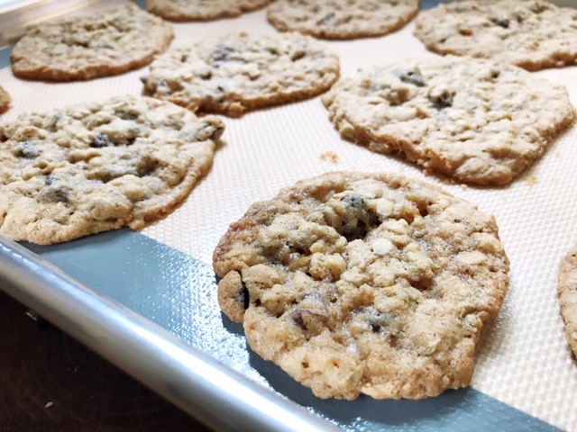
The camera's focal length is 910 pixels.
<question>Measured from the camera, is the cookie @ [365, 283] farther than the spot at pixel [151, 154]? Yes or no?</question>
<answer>no</answer>
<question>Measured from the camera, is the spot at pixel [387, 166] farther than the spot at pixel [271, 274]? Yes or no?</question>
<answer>yes</answer>
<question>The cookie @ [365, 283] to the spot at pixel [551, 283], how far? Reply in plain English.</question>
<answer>~5.5 centimeters</answer>
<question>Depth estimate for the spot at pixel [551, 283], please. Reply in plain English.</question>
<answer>About 25.9 centimeters.</answer>
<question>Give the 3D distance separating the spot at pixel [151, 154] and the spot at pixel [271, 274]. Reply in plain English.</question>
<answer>About 8.0 centimeters, straight-line.</answer>
